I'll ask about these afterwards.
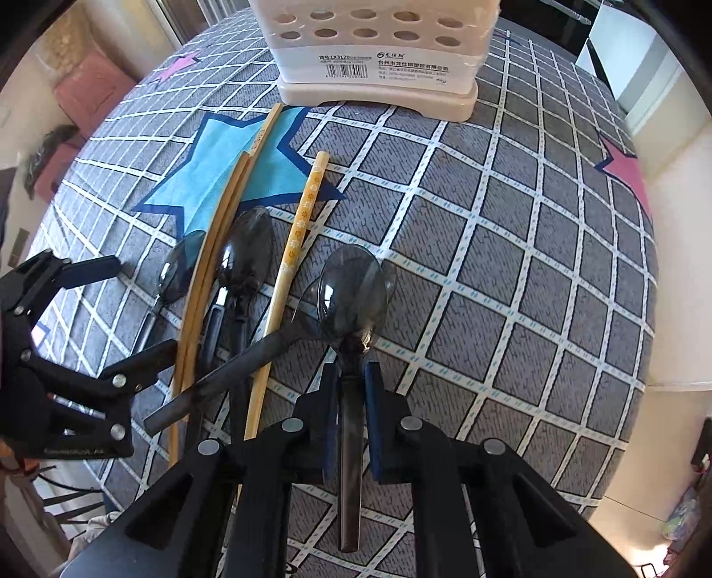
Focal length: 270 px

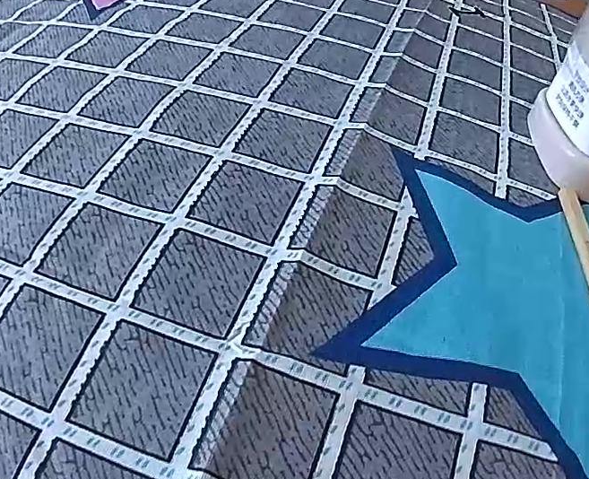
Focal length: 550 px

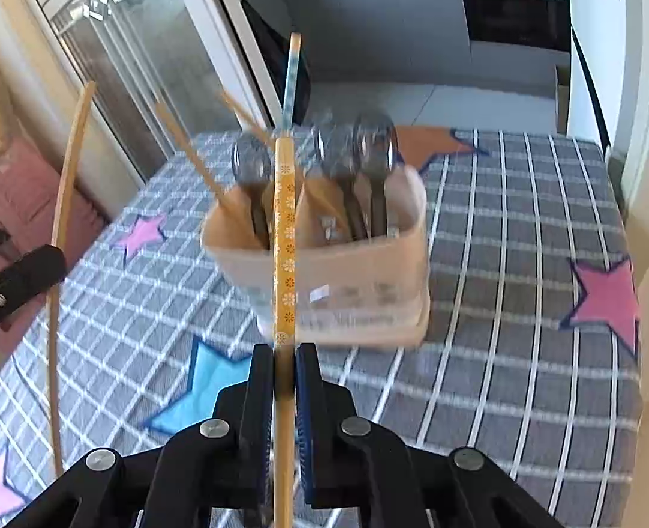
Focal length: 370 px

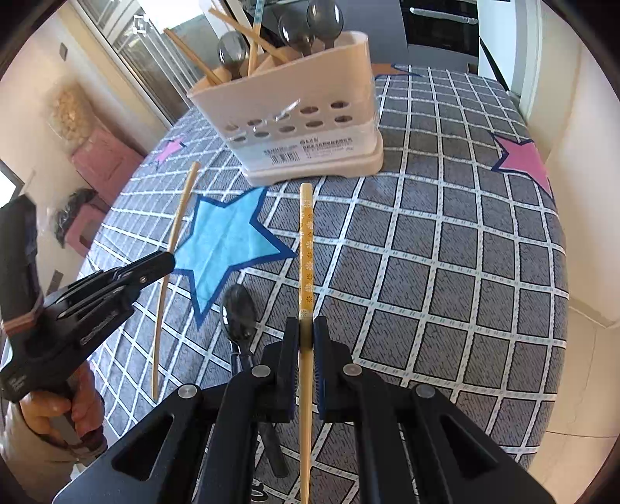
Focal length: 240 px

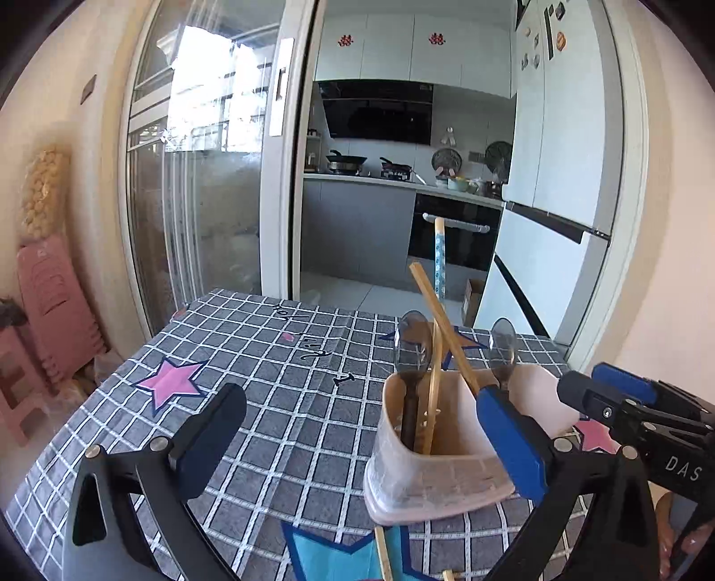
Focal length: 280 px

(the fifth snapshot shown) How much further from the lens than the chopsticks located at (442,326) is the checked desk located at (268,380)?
6 inches.

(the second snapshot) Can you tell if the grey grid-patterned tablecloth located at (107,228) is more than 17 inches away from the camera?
No.

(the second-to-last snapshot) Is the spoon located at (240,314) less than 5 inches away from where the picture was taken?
No.

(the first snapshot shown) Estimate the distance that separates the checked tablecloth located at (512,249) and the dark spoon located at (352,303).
4 inches.

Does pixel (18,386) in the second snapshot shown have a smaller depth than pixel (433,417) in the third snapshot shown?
Yes.

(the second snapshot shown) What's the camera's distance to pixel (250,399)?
6 inches.

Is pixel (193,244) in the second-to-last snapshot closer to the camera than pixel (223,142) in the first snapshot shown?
No.

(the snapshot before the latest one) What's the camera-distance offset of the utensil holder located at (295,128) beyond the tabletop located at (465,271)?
1 inch.

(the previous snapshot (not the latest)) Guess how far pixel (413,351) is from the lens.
6 inches.

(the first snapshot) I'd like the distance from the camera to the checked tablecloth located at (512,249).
5 inches.

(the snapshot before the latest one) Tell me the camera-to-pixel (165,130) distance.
36 inches.

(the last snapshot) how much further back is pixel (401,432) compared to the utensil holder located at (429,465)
2 inches.

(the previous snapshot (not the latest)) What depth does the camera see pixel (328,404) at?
3 inches.

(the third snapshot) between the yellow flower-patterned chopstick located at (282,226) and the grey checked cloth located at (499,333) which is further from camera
The grey checked cloth.

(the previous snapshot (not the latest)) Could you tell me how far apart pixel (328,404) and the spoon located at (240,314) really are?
6 inches.

